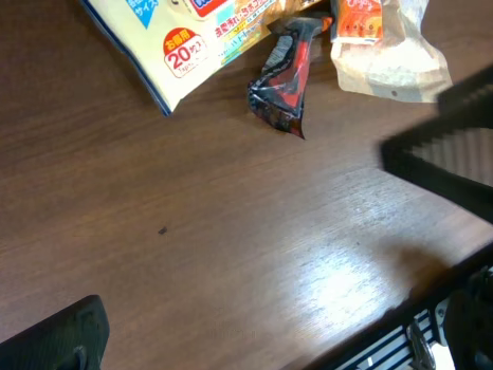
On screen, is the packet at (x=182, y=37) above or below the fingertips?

above

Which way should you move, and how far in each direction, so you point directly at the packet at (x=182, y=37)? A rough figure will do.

left by 3 inches, then up by 2 inches

